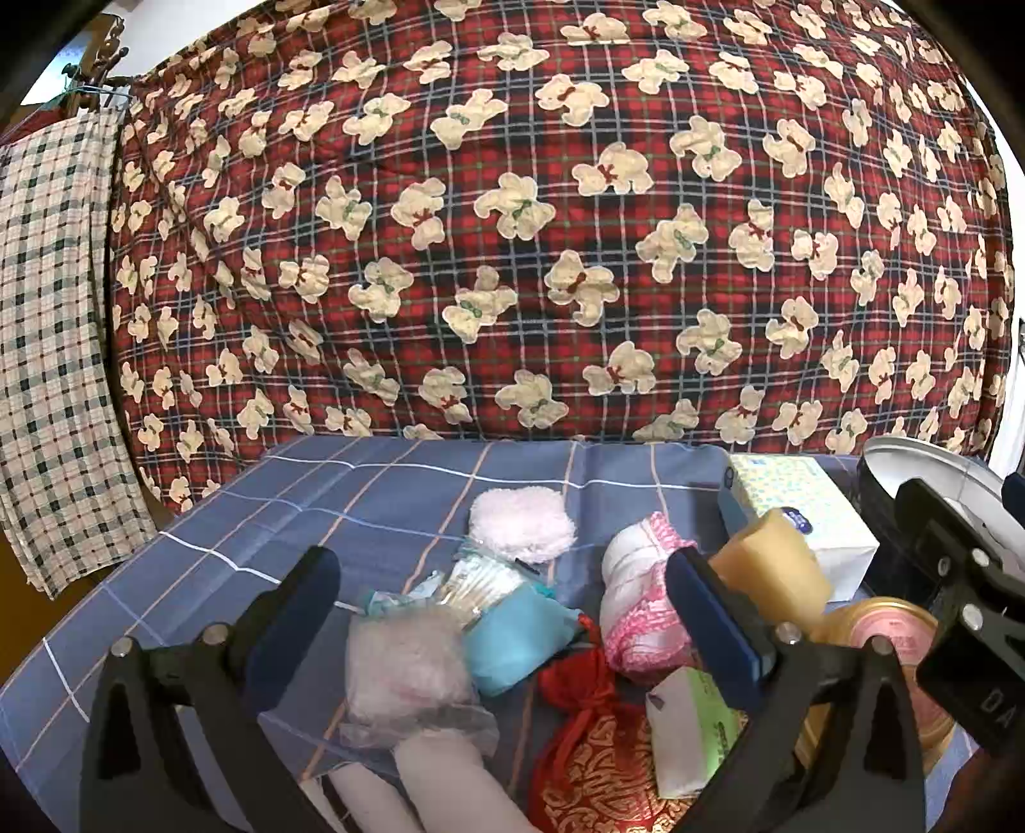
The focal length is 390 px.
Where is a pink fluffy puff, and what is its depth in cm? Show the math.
Pixel: (523, 523)
Opposite edges: (468, 526), (574, 526)
Apparent span = 574 − 468 = 106 px
Physical span ≈ 7.1 cm
Distance from the camera = focal length × physical span / apparent span = 390 × 7.1 / 106 = 26.1 cm
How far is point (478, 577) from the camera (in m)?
0.213
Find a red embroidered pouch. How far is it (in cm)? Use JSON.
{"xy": [590, 757], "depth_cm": 10.4}
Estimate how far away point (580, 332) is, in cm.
37.7
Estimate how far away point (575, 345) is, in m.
0.382
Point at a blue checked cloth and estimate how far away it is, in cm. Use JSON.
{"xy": [359, 487], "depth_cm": 35.9}
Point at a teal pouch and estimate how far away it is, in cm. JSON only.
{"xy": [513, 641], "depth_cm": 17.1}
